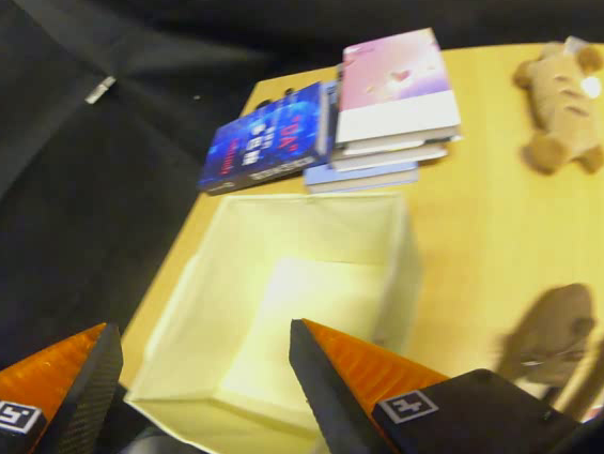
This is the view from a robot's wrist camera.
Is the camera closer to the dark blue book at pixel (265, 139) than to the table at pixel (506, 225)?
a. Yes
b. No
b
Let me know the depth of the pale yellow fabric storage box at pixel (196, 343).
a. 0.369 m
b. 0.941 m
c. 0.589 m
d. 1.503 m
a
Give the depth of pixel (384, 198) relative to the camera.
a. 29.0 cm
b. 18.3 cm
a
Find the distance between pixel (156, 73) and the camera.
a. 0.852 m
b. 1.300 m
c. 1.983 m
a
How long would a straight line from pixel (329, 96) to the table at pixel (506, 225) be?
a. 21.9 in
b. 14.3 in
b
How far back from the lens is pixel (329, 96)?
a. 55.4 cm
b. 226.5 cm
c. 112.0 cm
a
